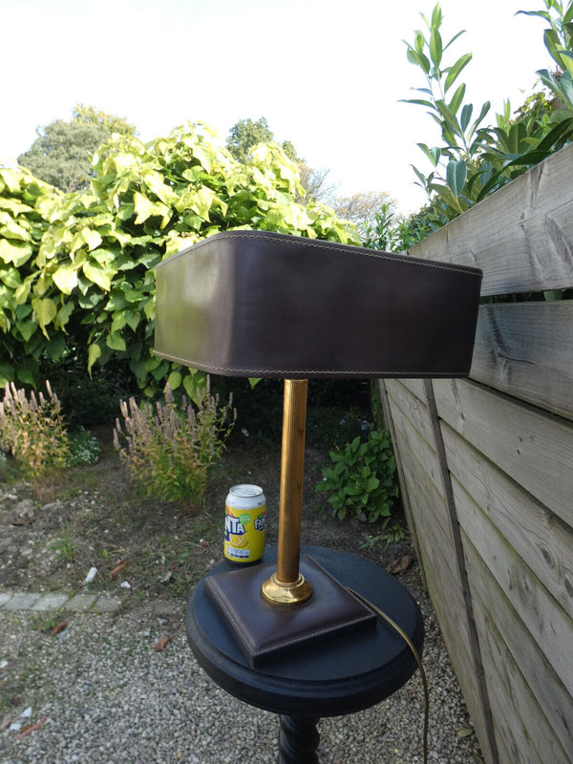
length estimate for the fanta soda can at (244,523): 5 inches.
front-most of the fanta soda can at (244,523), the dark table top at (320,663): The dark table top.
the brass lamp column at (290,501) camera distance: 32 inches.
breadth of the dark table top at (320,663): 11 inches.
